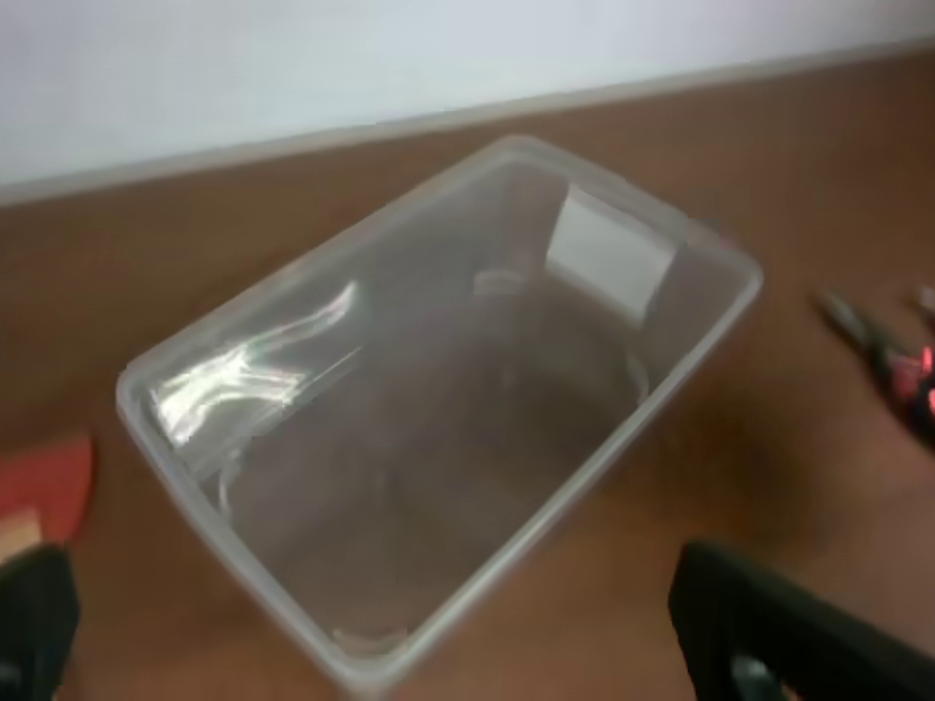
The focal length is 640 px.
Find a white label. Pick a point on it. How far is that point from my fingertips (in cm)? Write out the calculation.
Where the fingertips would meet: pixel (372, 575), depth ≈ 9.5 cm
White label: pixel (606, 256), depth ≈ 42.7 cm
Ahead = object depth − fingertip depth = 42.7 − 9.5 = 33.2 cm
Right of the fingertips ≈ 15.5 cm
Down from the fingertips ≈ -9.9 cm
Distance = √(ahead² + right² + down²) = √(33.2² + 15.5² + (-9.9)²) = 38.0 cm
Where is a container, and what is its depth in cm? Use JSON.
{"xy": [386, 411], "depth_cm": 41.1}
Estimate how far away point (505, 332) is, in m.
0.45
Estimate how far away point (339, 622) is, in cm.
33.0
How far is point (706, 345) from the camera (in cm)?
32.9
